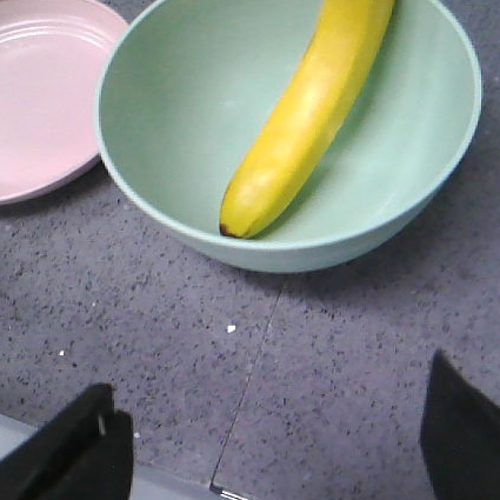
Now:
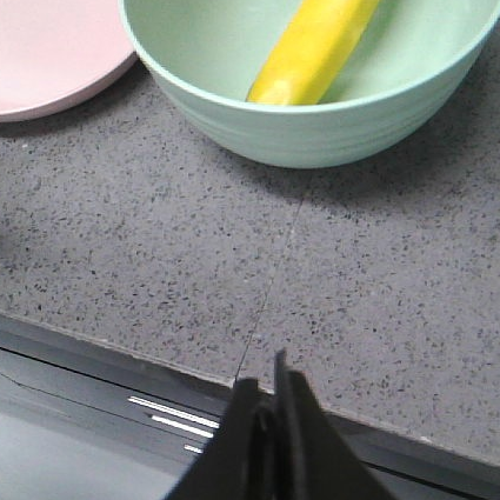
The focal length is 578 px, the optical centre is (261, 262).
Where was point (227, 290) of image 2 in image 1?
[205, 386]
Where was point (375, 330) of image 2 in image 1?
[349, 432]
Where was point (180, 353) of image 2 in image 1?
[158, 453]
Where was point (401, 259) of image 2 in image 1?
[375, 358]
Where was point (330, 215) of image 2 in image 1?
[306, 309]
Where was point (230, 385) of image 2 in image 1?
[206, 486]
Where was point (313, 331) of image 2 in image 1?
[288, 432]
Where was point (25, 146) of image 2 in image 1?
[8, 228]
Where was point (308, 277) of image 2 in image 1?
[285, 374]
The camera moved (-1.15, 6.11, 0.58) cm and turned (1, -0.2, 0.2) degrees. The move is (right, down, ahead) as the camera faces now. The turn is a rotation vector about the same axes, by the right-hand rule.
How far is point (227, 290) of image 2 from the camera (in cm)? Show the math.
In image 1: (205, 386)
Lens distortion: small
With the camera's turn undone = (205, 386) rotated by (-1, 0.2, -0.2) degrees = (207, 397)
Parallax in y = 397 - 290 = 107 px
Pixels from centre = 397 - 262 = 135 px
Depth = (focal length · move down - pixels from centre · move ahead) / parallax = (578 · 6.11 - 135 · 0.58) / 107 = (3531.58 - 78.3) / 107 = 3453.28 / 107 = 32.3 cm
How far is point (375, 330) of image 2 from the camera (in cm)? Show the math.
In image 1: (349, 432)
Lens distortion: small
With the camera's turn undone = (349, 432) rotated by (-1, 0.2, -0.2) degrees = (352, 443)
Parallax in y = 443 - 330 = 113 px
Pixels from centre = 443 - 262 = 181 px
Depth = (focal length · move down - pixels from centre · move ahead) / parallax = (578 · 6.11 - 181 · 0.58) / 113 = (3531.58 - 104.98) / 113 = 3426.6 / 113 = 30.3 cm
